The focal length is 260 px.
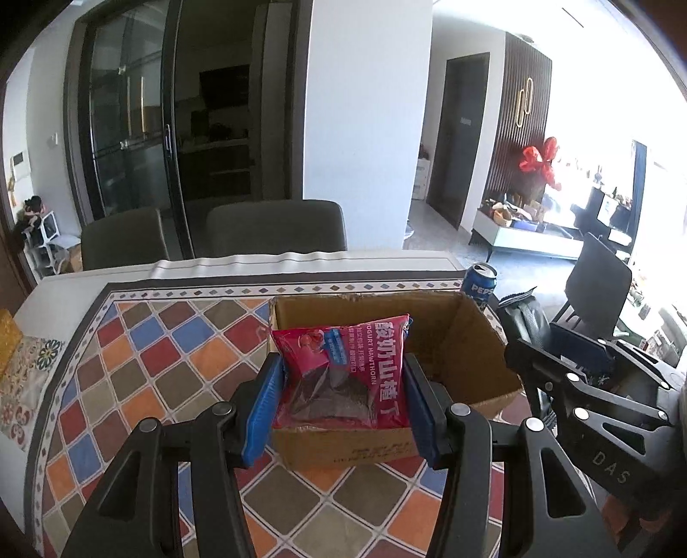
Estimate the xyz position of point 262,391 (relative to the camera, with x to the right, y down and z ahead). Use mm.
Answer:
(-29, 37, 90)

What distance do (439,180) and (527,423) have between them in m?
3.65

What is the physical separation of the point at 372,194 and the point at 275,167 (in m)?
0.56

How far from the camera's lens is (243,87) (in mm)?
2296

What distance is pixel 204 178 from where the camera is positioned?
2.77 meters

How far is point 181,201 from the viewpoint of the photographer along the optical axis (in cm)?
126.8

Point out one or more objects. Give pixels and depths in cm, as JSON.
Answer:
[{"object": "red yogurt hawthorn packet", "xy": [344, 377], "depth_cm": 10.9}, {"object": "open cardboard box", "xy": [464, 343], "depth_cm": 30.3}]

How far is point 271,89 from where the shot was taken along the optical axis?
104.7 cm

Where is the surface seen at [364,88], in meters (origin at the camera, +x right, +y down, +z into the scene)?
(0.116, -0.961, 0.974)

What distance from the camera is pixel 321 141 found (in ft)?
3.67

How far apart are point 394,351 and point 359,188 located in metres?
1.32

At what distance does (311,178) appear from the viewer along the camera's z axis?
4.038ft

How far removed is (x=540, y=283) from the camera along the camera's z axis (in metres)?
1.97

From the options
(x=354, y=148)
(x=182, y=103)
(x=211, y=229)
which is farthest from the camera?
(x=182, y=103)

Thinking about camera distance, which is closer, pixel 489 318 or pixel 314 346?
pixel 314 346

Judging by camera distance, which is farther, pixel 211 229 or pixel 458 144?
pixel 458 144

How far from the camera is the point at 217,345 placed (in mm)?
399

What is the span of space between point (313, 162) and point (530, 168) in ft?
6.98
